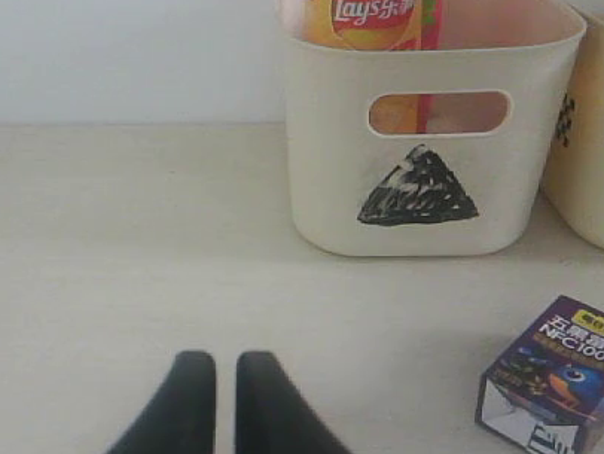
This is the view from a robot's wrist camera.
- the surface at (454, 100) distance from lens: 46 cm.
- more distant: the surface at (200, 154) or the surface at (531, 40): The surface at (200, 154).
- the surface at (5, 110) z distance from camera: 68 cm.
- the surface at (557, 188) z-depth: 53 cm.
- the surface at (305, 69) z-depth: 43 cm.
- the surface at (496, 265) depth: 49 cm.
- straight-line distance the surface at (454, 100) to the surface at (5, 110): 43 cm.
